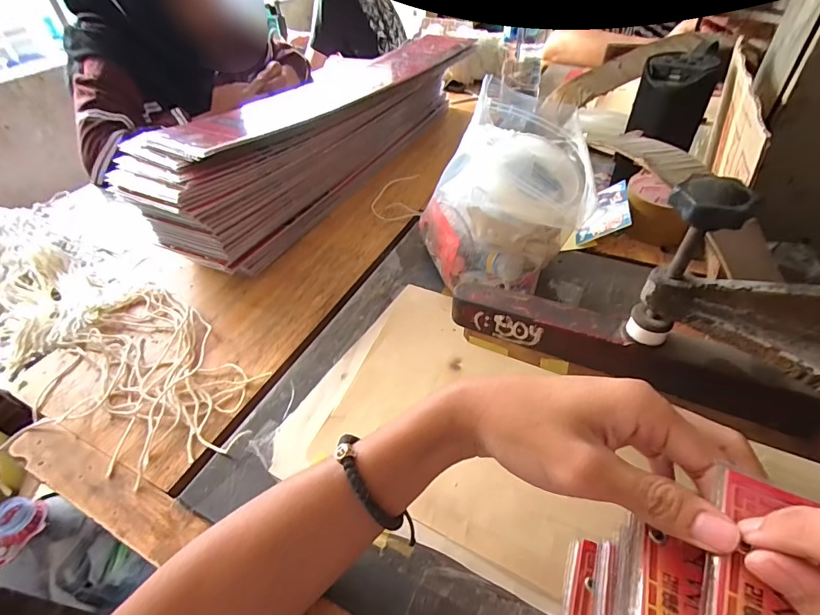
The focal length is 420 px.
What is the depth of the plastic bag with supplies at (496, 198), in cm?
41.0
